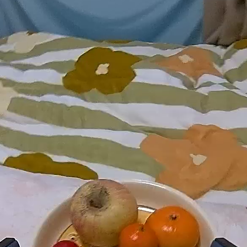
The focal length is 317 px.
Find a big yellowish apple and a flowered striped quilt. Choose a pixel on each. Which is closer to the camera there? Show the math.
Big yellowish apple: pixel (104, 212), depth ≈ 31.0 cm
Flowered striped quilt: pixel (108, 110), depth ≈ 88.0 cm
Compare the depths: 31.0 < 88.0
Answer: big yellowish apple
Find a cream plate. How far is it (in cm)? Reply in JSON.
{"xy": [41, 245], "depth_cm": 32.9}
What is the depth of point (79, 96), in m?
0.946
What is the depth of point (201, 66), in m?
1.068
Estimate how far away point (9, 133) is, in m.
0.865
